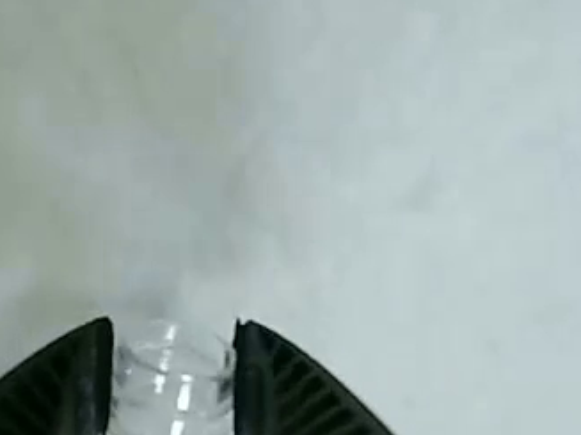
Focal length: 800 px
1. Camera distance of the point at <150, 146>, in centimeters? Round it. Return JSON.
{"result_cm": 14}
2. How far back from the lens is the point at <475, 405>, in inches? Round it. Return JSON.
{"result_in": 7}
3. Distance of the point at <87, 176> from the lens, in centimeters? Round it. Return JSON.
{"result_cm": 14}
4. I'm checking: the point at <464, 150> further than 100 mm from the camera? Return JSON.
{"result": true}
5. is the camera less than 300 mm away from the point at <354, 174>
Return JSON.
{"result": true}
